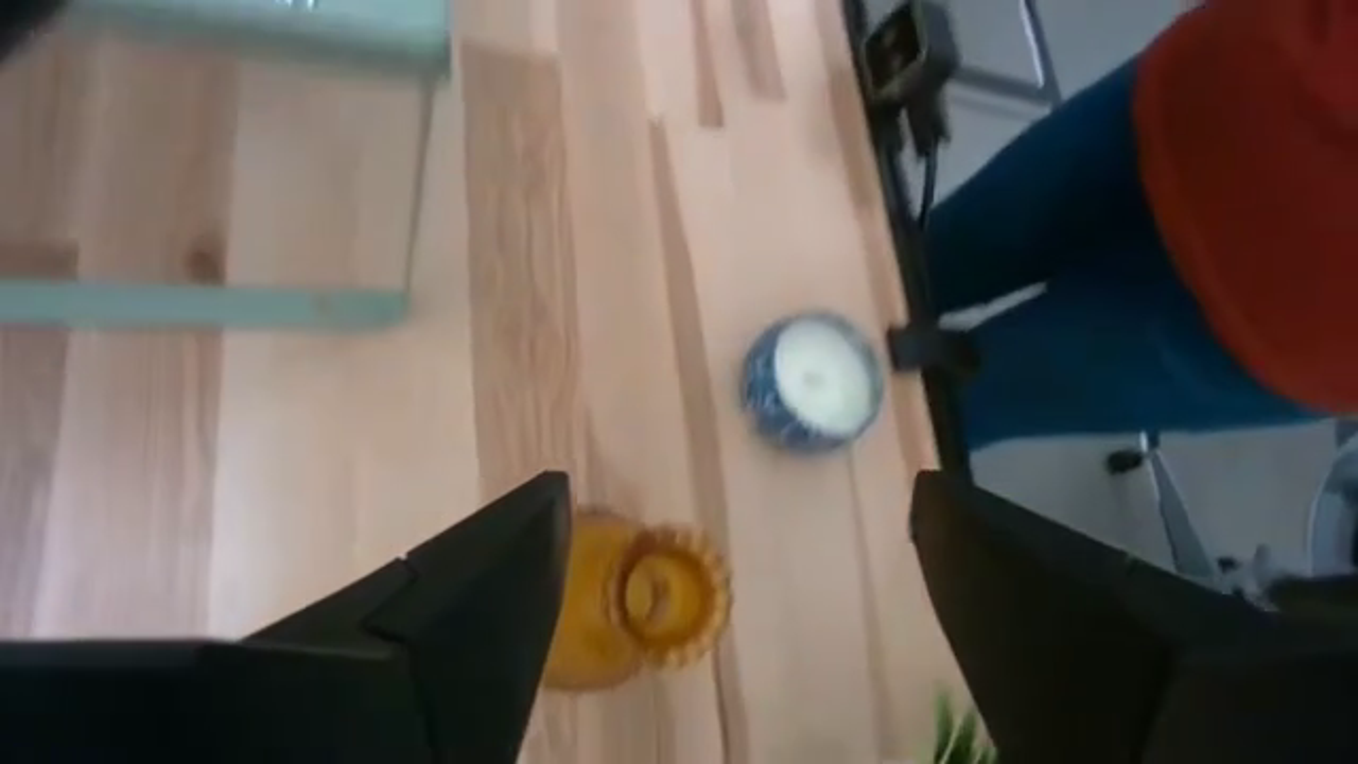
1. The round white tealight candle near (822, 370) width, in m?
0.061 metres.
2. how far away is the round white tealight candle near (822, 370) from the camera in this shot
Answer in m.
0.335 metres.
